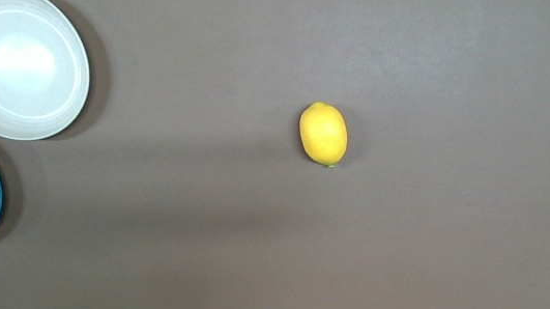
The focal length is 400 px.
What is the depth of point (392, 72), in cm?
56.5
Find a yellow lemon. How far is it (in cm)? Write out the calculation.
Position in the image: (323, 135)
Edges: (323, 103), (323, 164)
Span in pixels = 164 - 103 = 61 px
Actual span ≈ 8.2 cm
Depth = focal length · actual span / span in pixels = 400 · 8.2 / 61 = 53.8 cm
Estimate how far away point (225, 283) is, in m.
0.646
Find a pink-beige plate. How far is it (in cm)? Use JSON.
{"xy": [31, 62], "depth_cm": 54.6}
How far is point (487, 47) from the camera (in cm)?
55.9
